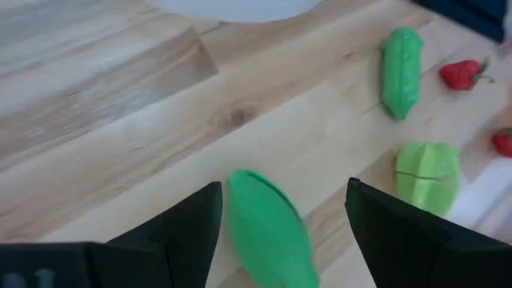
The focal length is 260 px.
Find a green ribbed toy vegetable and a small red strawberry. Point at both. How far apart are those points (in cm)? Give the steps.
Green ribbed toy vegetable: pixel (404, 43), depth ≈ 23.9 cm
Small red strawberry: pixel (461, 74), depth ≈ 27.0 cm
Difference in the image plane ≈ 8.1 cm
Depth difference = 27.0 - 23.9 = 3.1 cm
Total distance = sqrt(difference in the image plane^2 + depth difference^2) = sqrt(8.1^2 + 3.1^2) = 8.7 cm
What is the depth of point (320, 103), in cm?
22.8
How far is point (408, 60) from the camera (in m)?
0.235
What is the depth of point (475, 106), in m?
0.303
